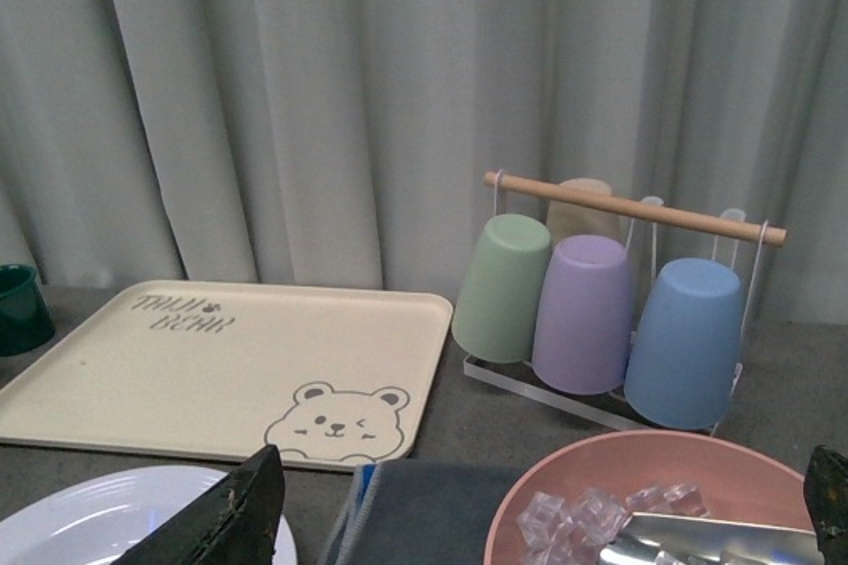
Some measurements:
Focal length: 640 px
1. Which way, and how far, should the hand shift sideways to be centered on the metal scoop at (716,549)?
11.1 centimetres right
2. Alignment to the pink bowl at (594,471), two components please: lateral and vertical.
6.0 centimetres right and 19.9 centimetres down
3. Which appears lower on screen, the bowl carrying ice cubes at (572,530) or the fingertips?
The bowl carrying ice cubes at (572,530)
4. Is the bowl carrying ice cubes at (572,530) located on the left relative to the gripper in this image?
No
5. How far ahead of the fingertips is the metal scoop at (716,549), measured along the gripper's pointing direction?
14.3 centimetres
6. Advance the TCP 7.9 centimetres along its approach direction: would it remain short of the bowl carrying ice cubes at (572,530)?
Yes
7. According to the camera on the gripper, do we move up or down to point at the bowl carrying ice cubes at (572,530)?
Down
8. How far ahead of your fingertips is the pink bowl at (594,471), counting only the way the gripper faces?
20.9 centimetres
